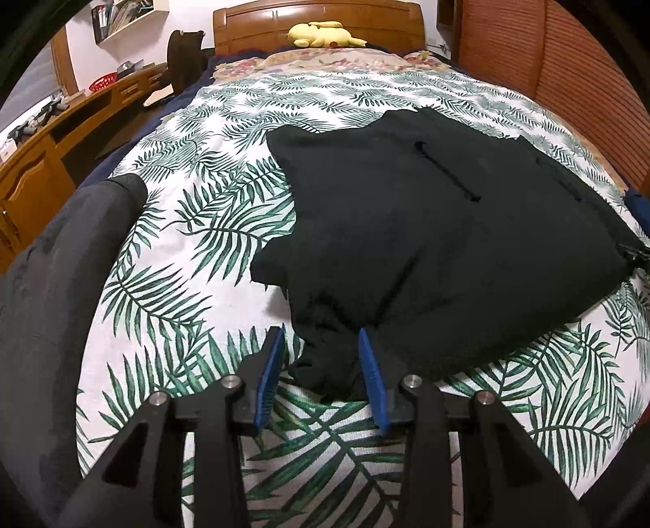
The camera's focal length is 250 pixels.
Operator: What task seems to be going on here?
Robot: A black garment laid out on a bed seems to be in the process of being folded.
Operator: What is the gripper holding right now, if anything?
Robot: Nothing, it looks empty
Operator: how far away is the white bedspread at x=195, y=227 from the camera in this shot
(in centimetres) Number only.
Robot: 20.9
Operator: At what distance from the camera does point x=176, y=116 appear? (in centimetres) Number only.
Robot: 49.9
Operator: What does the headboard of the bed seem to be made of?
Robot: The headboard seems to be made of polished brown wood.
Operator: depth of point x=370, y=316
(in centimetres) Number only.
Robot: 12.3
